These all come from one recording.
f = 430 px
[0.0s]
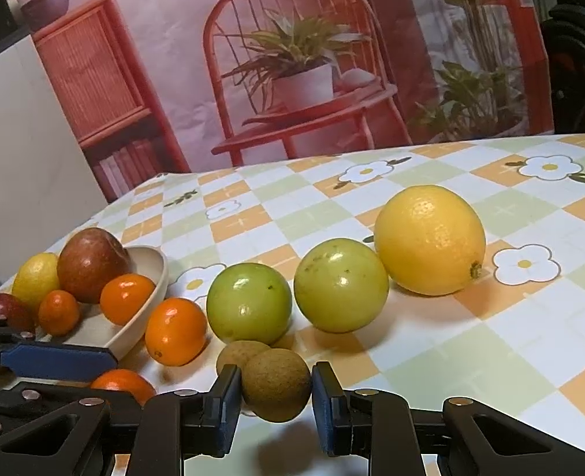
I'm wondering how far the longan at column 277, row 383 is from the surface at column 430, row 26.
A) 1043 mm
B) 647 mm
A
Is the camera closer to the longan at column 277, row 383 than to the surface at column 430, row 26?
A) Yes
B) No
A
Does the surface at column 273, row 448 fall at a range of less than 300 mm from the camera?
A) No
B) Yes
B
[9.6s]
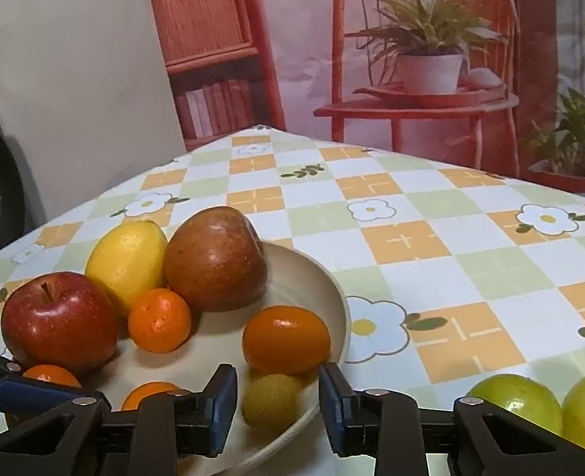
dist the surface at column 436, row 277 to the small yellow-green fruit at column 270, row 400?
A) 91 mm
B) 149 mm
B
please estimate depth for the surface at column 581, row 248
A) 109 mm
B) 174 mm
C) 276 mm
C
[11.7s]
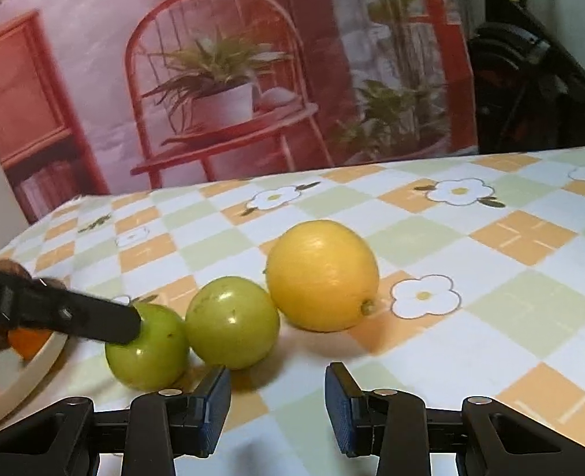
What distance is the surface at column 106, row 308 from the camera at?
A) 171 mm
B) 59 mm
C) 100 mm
A
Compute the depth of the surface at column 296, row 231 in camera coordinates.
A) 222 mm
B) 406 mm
A
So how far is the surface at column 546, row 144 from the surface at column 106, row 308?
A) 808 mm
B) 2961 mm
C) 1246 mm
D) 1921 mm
C
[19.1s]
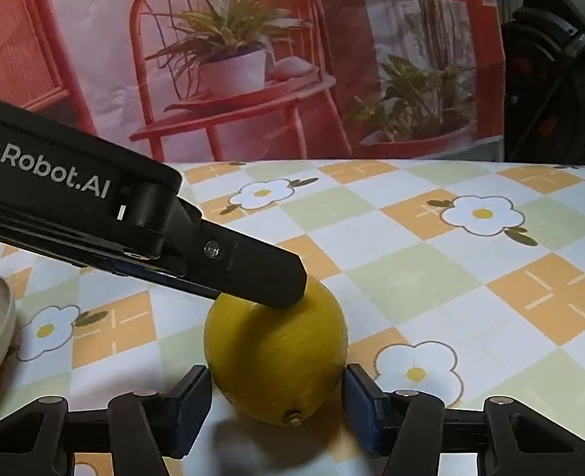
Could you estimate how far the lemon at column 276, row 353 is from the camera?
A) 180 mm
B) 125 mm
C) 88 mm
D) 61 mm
B
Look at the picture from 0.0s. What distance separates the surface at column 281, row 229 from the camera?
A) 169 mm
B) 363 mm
B
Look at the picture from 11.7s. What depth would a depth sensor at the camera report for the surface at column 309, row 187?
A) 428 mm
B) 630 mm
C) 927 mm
A
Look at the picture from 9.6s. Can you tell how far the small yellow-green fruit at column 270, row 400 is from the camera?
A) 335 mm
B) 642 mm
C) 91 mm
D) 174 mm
D
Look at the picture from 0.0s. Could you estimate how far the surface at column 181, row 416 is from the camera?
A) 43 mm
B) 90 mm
B
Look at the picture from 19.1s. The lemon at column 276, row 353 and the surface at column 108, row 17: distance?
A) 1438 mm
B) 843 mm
B
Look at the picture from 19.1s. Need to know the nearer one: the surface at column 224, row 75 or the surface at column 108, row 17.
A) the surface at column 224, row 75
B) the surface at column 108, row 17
B
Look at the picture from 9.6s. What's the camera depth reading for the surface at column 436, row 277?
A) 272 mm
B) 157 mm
A
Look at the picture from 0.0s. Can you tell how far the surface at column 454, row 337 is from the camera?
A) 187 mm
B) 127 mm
A
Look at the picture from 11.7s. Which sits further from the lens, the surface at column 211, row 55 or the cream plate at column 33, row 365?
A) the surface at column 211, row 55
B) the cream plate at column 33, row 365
A
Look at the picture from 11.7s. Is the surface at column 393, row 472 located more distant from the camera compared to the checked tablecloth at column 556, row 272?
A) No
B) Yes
A
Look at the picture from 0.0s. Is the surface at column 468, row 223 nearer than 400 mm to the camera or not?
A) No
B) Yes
B
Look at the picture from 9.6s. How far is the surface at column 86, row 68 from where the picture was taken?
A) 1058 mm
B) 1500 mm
A
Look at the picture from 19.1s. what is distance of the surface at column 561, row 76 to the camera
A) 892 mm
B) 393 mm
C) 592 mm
A
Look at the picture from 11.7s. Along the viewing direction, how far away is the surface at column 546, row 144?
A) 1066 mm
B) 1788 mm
A
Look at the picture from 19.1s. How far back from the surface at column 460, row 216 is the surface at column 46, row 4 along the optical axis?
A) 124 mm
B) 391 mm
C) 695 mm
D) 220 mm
B
